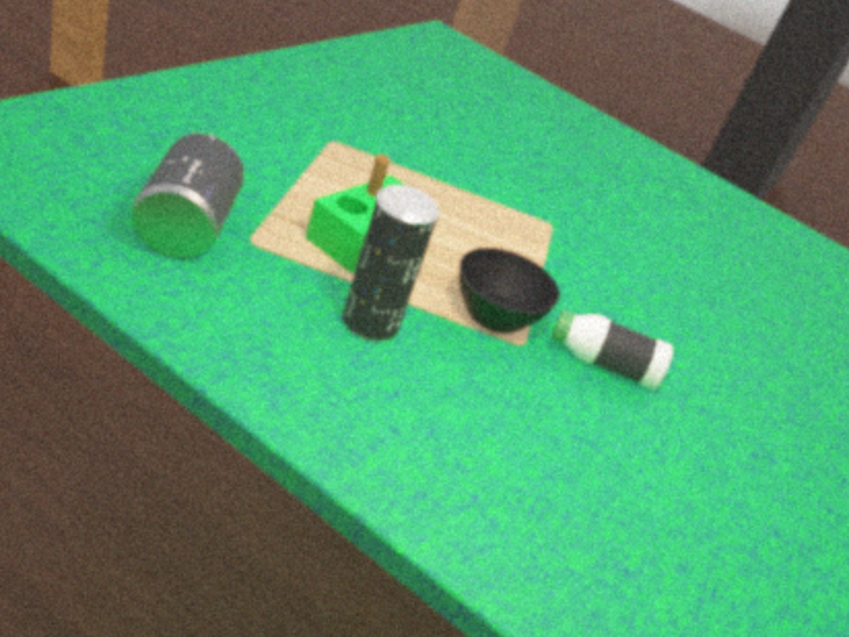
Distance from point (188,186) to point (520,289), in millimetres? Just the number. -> 331
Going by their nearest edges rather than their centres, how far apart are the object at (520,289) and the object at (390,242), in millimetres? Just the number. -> 58
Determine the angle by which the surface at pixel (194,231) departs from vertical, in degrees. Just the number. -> 0
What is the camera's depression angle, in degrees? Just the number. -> 36
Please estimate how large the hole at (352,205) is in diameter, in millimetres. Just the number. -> 32
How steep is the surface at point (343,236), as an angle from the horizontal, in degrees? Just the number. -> 89
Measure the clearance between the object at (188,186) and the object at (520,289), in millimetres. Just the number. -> 215
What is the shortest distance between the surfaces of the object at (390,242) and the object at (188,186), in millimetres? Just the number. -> 123
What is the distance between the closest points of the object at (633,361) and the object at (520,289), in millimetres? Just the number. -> 9
